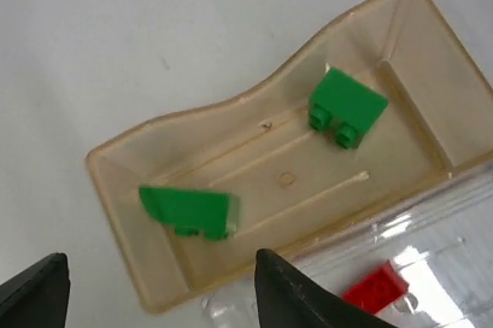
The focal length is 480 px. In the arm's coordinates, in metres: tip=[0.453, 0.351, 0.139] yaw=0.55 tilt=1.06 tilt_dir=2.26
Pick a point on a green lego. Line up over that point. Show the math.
Green lego: at (342, 101)
Where the gripper would land: (220, 271)
Gap right in the picture ≈ 0.065 m
Gap up in the picture ≈ 0.075 m
Picture right, in the arm's axes = (cos(yaw), sin(yaw)) = (cos(0.55), sin(0.55)) = (0.853, 0.523)
Picture up, in the arm's axes = (-sin(yaw), cos(yaw)) = (-0.523, 0.853)
Move = gap right × picture right + gap up × picture up = 0.065 × (0.853, 0.523) + 0.075 × (-0.523, 0.853) = (0.016, 0.098) m
New position = tip + move = (0.453, 0.351) + (0.016, 0.098) = (0.469, 0.449) m
Length of the move = √(0.016² + 0.098²) = 0.099 m
Already lined up (within 0.02 m)? 0.099 ≥ 0.02, so no
